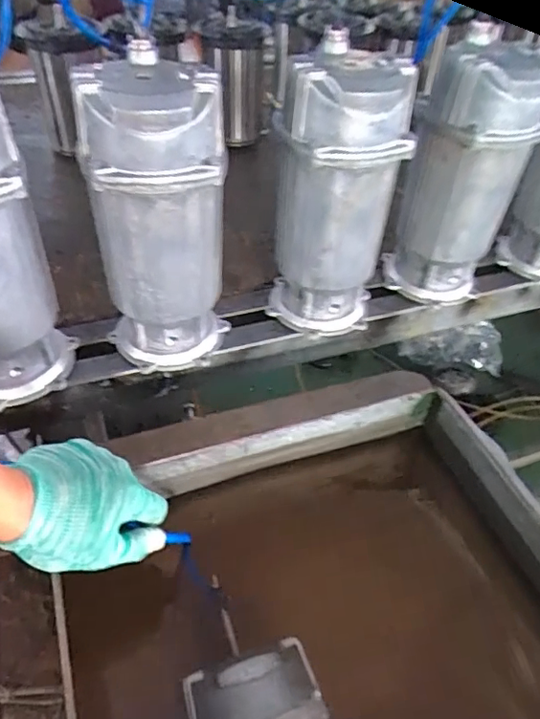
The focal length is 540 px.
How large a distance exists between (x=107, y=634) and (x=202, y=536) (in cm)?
14.2

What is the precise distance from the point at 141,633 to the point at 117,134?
497mm

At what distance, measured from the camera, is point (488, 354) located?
72.08 inches

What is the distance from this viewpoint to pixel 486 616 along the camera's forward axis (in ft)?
1.777

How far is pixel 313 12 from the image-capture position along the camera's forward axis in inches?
41.30

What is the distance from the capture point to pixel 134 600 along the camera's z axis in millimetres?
586

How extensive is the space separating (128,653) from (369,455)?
35.2cm

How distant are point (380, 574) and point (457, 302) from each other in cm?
37.8

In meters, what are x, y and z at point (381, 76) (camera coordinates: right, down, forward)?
(0.108, -0.273, 0.516)

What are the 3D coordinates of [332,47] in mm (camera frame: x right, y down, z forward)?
(62, -310, 531)

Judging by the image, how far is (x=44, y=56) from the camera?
927mm

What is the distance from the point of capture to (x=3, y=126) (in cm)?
43.3

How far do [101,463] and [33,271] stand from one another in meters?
0.199

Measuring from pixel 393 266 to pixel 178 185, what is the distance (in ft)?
1.350

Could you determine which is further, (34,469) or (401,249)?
(401,249)

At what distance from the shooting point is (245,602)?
0.562 metres

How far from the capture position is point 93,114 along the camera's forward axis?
0.435 metres

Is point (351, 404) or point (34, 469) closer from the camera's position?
point (34, 469)

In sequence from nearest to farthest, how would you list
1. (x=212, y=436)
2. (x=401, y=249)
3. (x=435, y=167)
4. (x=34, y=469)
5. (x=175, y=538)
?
(x=34, y=469) < (x=175, y=538) < (x=212, y=436) < (x=435, y=167) < (x=401, y=249)

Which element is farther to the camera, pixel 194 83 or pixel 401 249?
pixel 401 249

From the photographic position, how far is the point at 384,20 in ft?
3.476

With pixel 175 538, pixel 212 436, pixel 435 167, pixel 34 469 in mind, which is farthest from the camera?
pixel 435 167

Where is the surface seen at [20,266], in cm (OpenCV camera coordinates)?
(-22.9, -8.6, 49.1)
